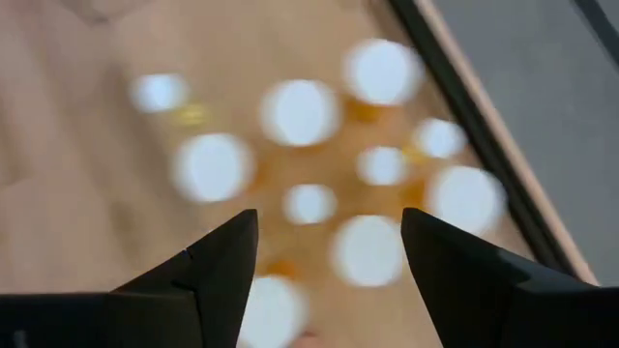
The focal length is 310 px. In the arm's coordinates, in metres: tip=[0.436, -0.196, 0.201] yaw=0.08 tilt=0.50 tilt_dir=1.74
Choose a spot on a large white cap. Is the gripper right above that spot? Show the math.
Large white cap: pixel (300, 112)
Going straight down, the gripper lands at: (332, 220)
Gap right in the picture ≈ -0.021 m
Gap up in the picture ≈ 0.071 m
Picture right, in the arm's axes = (cos(yaw), sin(yaw)) = (cos(0.08), sin(0.08)) = (0.997, 0.080)
Picture up, in the arm's axes = (-sin(yaw), cos(yaw)) = (-0.080, 0.997)
Move = gap right * picture right + gap up * picture up = -0.021 * (0.997, 0.080) + 0.071 * (-0.080, 0.997) = (-0.027, 0.069) m
Target = tip + move = (0.436, -0.196) + (-0.027, 0.069) = (0.409, -0.127) m
Length of the move = sqrt((-0.027)^2 + 0.069^2) = 0.074 m
Lined up (within 0.02 m)? 0.074 >= 0.02, so no
